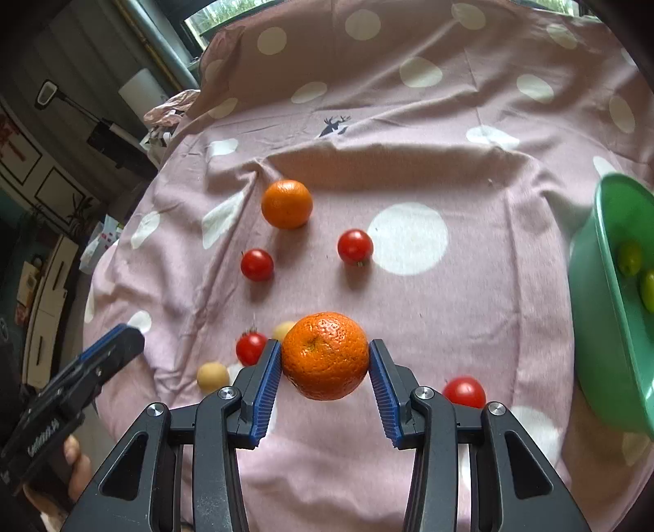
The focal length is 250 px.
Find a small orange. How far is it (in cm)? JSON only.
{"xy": [287, 204], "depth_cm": 20.4}
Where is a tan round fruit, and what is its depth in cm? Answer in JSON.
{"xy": [212, 374], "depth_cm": 17.2}
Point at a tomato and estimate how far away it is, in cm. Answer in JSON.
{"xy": [462, 390], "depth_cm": 11.9}
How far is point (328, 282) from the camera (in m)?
0.202
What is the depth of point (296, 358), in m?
0.106
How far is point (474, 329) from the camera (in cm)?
14.9
